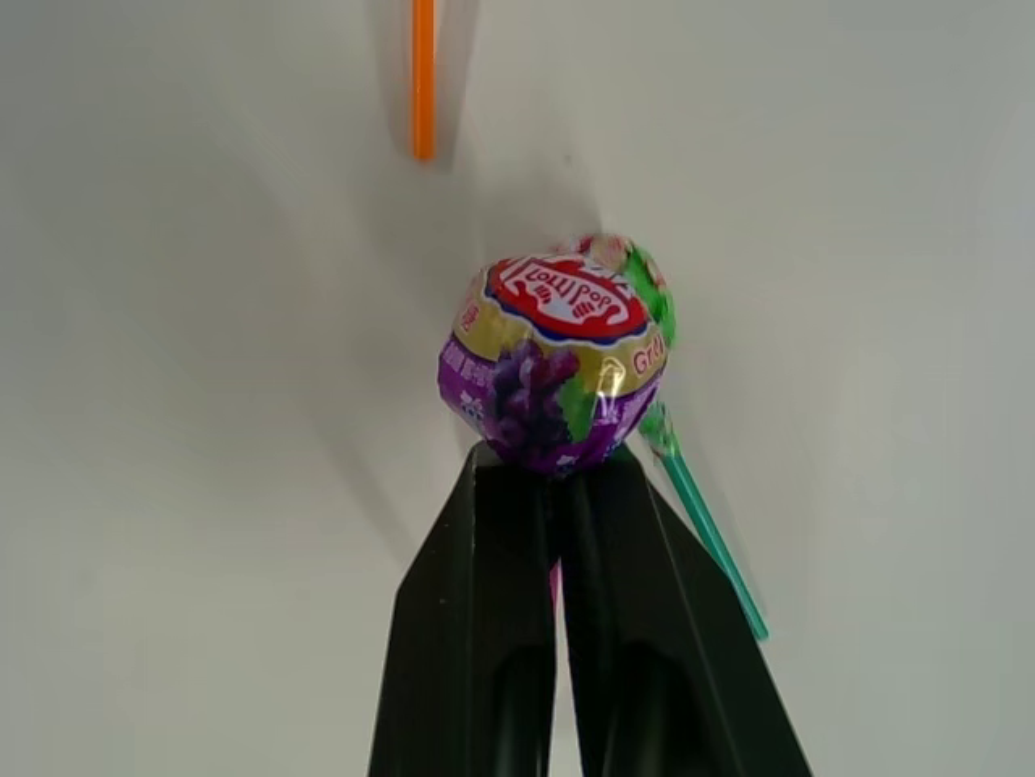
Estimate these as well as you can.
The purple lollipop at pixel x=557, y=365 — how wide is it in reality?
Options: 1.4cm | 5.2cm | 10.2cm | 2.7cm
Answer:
2.7cm
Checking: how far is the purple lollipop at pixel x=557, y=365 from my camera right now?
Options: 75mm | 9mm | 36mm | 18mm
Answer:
75mm
